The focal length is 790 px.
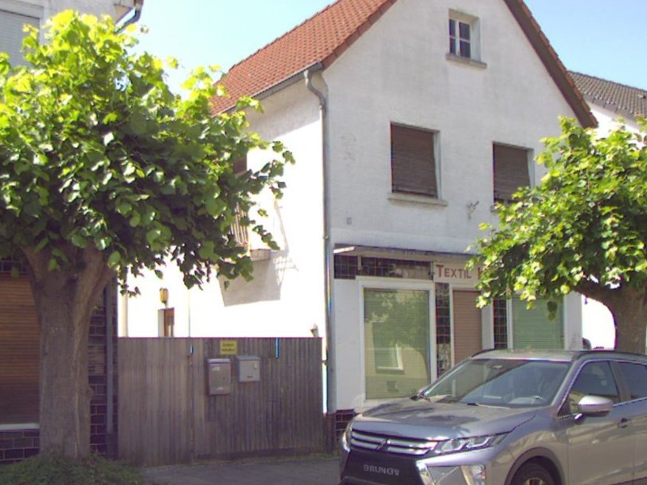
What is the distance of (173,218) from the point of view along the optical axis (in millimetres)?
6165

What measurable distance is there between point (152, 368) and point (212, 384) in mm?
955

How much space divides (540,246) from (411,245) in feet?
10.2

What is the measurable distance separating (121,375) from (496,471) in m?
5.56

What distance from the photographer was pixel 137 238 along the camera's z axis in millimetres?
6249

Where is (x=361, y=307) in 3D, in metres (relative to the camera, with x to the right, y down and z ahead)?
(0.60, 1.03, 13.23)

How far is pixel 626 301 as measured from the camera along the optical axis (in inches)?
449

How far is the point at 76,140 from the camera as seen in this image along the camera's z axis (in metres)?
5.57

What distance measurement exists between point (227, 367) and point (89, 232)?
621cm

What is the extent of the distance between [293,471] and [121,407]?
2472 mm

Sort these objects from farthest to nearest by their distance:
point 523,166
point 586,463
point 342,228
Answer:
1. point 523,166
2. point 342,228
3. point 586,463

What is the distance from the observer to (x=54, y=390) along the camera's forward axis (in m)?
6.19

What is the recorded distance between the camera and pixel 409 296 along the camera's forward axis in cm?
1393

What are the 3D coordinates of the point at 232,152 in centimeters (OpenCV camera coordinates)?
(-82, -76, 703)

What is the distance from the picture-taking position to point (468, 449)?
6.60 metres

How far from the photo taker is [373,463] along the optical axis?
22.8ft

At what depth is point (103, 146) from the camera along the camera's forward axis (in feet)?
19.2

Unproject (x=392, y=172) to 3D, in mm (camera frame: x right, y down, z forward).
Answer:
(1118, -1119, 14233)

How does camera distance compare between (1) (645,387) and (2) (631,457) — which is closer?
(2) (631,457)

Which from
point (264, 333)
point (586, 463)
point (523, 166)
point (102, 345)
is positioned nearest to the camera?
point (586, 463)

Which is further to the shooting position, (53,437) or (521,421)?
(521,421)

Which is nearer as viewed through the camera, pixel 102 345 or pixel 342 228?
pixel 102 345

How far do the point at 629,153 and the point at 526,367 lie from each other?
3898 mm
